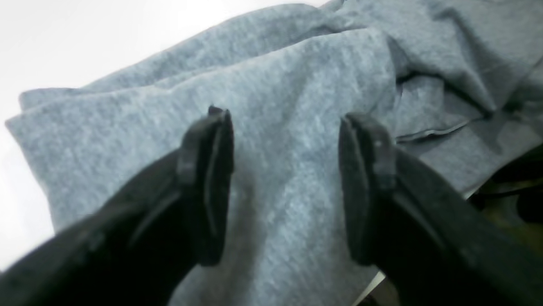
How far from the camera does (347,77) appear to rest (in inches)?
6.90

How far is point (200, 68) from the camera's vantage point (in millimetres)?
186

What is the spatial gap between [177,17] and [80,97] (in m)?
0.10

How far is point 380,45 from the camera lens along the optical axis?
0.567 feet

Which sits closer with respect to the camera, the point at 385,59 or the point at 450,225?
the point at 450,225

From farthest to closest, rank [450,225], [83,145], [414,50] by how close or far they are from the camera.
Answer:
[414,50]
[83,145]
[450,225]

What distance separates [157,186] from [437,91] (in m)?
0.22

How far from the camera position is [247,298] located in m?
0.16

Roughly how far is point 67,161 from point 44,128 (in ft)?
0.05

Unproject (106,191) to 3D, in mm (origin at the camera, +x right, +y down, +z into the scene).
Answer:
(-66, 15, 143)

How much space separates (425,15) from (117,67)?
19.6cm

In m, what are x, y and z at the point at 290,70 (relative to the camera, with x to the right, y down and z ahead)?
(0.010, -0.040, 0.172)

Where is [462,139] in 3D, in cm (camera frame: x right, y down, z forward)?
(14.6, -1.0, 25.9)

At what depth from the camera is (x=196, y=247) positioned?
0.09 m

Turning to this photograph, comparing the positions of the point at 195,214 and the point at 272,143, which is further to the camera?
the point at 272,143

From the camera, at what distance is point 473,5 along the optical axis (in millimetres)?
233

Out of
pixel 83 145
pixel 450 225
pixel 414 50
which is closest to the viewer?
pixel 450 225

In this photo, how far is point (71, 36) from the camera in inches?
7.86

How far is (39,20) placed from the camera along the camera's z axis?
197mm

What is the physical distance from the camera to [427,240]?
0.07 meters

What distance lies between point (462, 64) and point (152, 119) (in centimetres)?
19.7

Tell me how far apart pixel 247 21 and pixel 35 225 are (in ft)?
0.49
